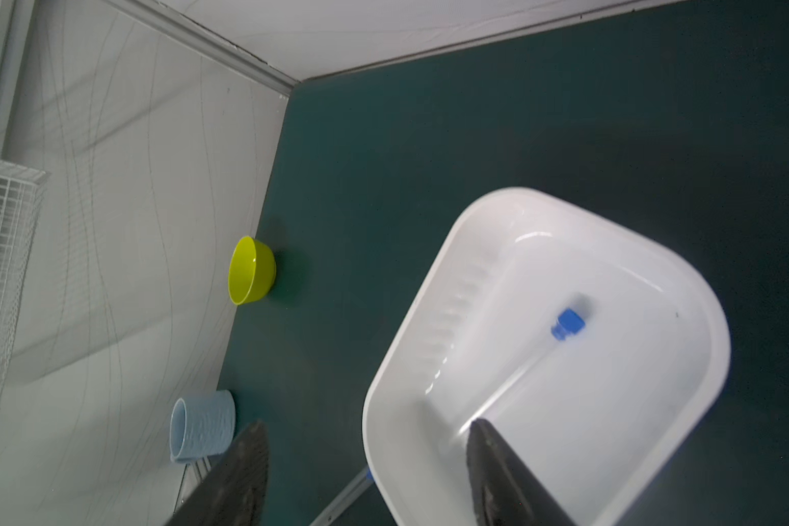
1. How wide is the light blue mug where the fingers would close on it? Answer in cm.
10.7 centimetres
